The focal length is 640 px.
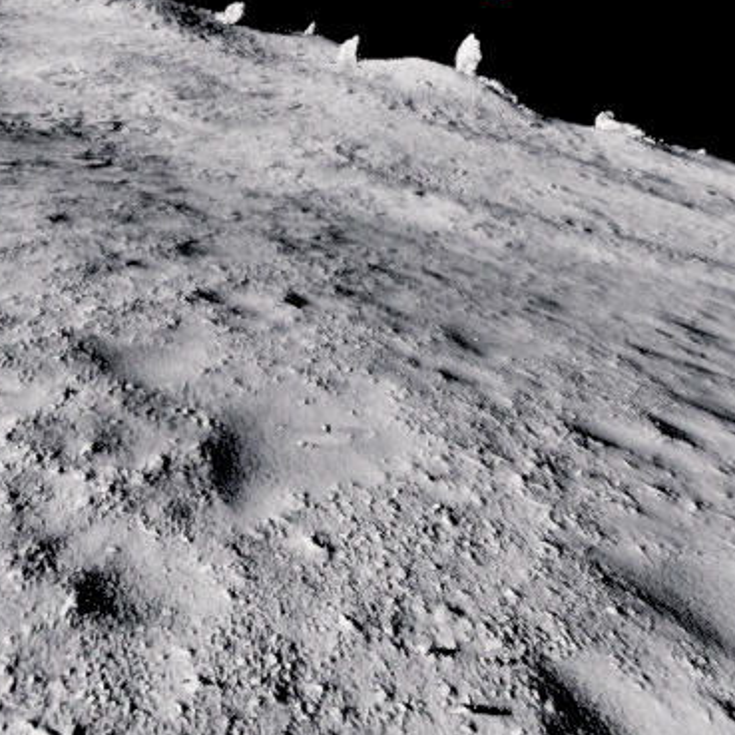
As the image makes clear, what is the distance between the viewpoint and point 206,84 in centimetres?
4158

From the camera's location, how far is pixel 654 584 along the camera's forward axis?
342 centimetres

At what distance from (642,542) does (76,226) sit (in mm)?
8177

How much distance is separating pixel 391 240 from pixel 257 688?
12396mm

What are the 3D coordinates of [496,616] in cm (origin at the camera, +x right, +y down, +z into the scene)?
(61, 118, 292)

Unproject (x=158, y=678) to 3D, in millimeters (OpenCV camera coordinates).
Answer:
(-794, 1177, 2231)

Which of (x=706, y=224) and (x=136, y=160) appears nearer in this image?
(x=136, y=160)

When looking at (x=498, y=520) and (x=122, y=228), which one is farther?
(x=122, y=228)

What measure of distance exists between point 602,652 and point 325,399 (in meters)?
2.73

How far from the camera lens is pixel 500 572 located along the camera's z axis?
3.25m

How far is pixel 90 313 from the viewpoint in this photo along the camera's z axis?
5744 mm

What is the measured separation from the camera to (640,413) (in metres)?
6.22

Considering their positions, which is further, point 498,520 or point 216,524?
point 498,520

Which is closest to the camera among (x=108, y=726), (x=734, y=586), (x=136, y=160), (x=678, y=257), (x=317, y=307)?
(x=108, y=726)

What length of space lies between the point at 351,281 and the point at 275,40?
74.7 metres

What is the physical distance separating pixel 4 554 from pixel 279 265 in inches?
269

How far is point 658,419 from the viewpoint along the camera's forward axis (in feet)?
20.2

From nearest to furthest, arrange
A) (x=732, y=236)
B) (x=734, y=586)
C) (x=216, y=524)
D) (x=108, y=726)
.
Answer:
(x=108, y=726) → (x=216, y=524) → (x=734, y=586) → (x=732, y=236)

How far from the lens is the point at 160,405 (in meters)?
4.32

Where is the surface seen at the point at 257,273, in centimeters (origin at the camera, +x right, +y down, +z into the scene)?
(-143, -116, 834)

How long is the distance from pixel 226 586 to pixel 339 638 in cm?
58

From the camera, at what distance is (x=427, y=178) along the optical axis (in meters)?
26.6

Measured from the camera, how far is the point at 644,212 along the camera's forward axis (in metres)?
27.8
